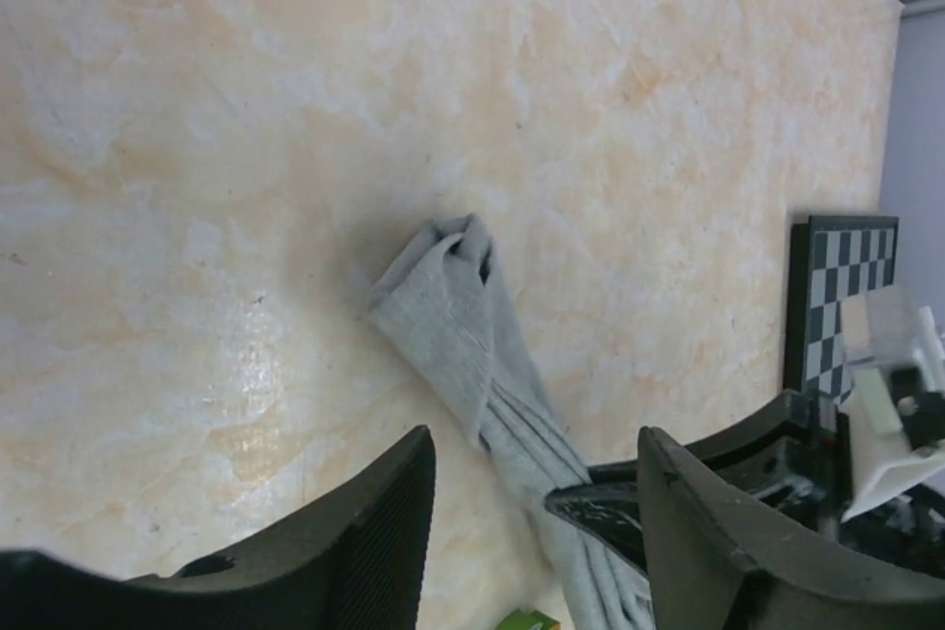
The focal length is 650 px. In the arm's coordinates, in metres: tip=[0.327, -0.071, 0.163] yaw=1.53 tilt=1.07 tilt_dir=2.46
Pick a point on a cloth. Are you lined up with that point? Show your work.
Cloth: at (440, 308)
Spot straight below the gripper: (254, 385)
Offset right in the picture: about 0.070 m
Offset up in the picture: about 0.030 m
Picture right, in the arm's axes = (cos(yaw), sin(yaw)) = (cos(1.53), sin(1.53)) = (0.041, 0.999)
Picture up, in the arm's axes = (-sin(yaw), cos(yaw)) = (-0.999, 0.041)
Move = offset right * picture right + offset up * picture up = 0.070 * (0.041, 0.999) + 0.030 * (-0.999, 0.041) = (-0.027, 0.071) m
Goal = tip + move = (0.327, -0.071) + (-0.027, 0.071) = (0.300, 0.000) m
Length of the move = sqrt((-0.027)^2 + 0.071^2) = 0.076 m
Lined up (within 0.02 m)? 0.076 >= 0.02, so no
